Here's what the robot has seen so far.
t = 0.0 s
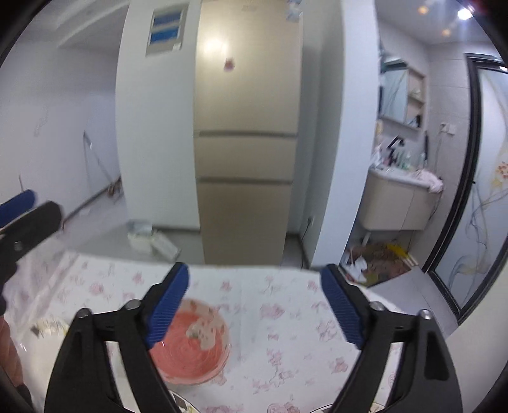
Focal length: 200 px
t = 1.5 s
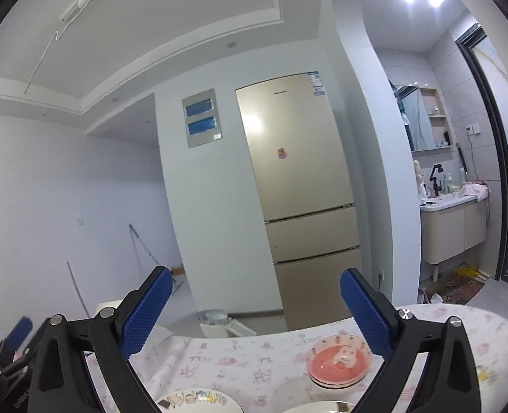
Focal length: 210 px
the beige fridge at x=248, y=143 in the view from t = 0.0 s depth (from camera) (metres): 0.9
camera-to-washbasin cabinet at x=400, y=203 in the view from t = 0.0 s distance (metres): 1.1
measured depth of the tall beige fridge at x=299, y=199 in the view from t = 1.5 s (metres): 1.1
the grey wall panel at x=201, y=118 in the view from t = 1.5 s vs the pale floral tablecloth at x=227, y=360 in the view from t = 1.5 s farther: grey wall panel
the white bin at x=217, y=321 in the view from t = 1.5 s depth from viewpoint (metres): 1.5
